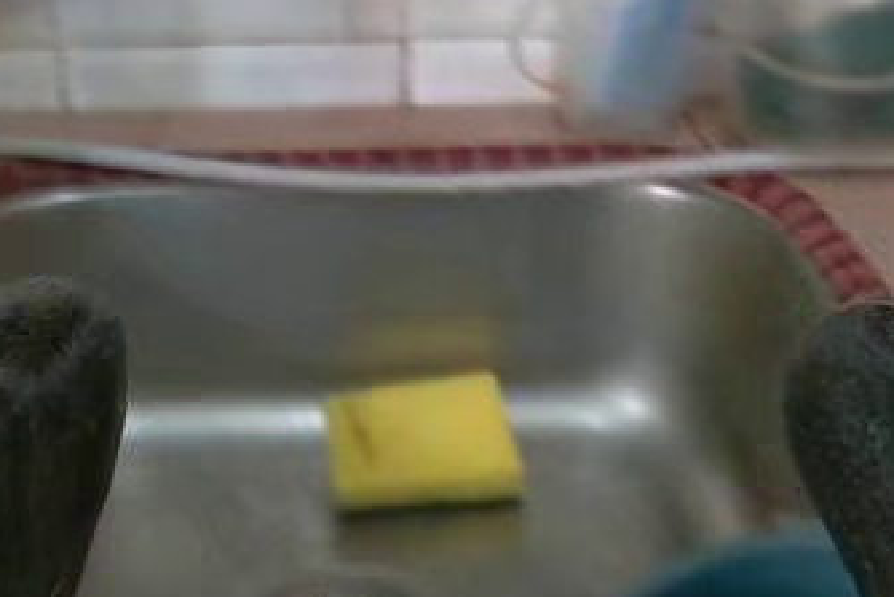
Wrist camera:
* **the yellow sponge breadth:** 9.1 cm
